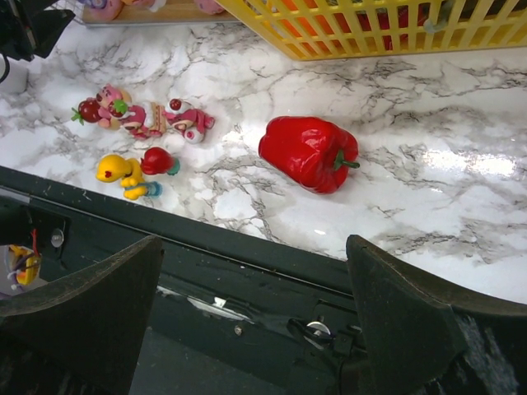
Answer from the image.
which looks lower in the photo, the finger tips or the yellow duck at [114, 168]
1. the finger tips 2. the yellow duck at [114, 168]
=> 1
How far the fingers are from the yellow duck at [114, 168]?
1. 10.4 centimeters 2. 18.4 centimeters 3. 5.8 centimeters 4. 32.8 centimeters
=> 4
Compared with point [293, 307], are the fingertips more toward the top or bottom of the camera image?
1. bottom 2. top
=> 2
